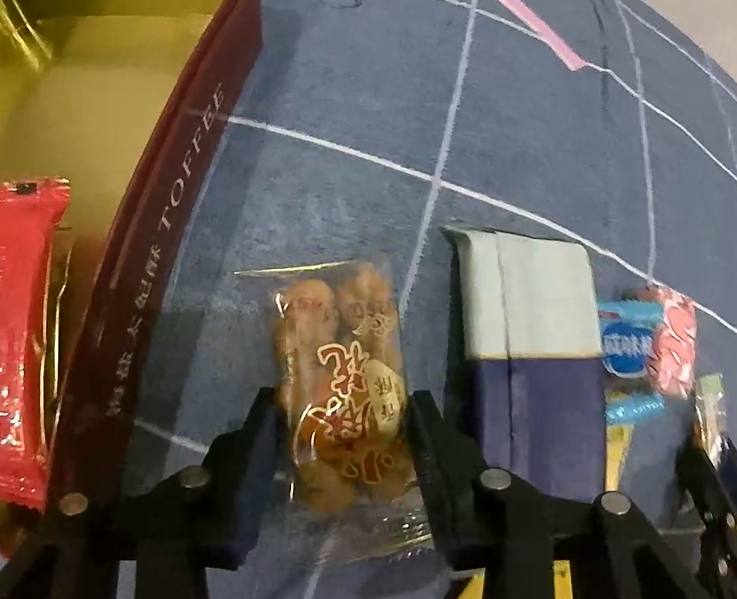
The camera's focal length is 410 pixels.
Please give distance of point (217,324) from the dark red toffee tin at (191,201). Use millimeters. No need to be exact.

47

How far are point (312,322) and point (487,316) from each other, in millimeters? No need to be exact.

57

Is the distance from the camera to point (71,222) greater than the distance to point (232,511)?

Yes.

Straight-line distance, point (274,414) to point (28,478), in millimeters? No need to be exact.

87

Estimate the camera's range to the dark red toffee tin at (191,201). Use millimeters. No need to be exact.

140

